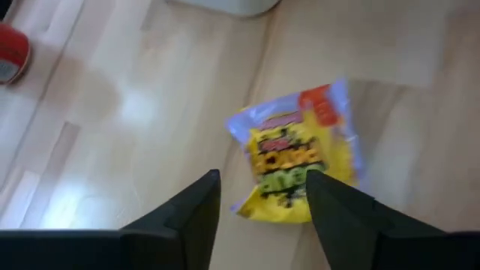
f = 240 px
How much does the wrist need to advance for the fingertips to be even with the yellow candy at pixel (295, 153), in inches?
0.8 in

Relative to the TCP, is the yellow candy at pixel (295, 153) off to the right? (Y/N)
Y

